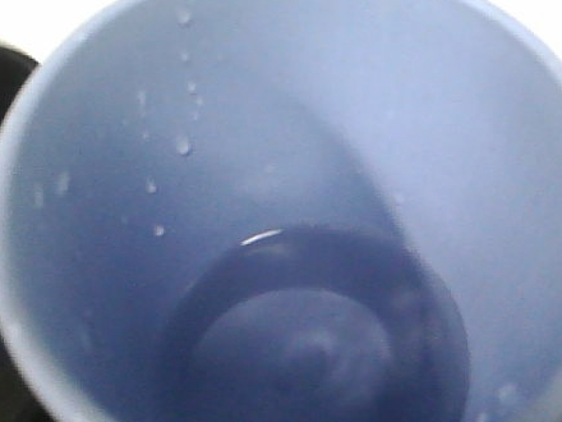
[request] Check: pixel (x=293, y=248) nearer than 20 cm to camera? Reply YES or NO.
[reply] YES
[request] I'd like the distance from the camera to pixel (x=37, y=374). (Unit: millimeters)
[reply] The depth is 73 mm.
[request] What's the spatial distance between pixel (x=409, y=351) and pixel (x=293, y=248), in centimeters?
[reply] About 6.6 cm.
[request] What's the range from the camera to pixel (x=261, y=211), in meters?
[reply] Estimated at 0.153 m.
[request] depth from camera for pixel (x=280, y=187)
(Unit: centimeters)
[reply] About 15.2 cm.
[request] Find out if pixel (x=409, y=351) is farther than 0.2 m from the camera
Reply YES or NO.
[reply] NO
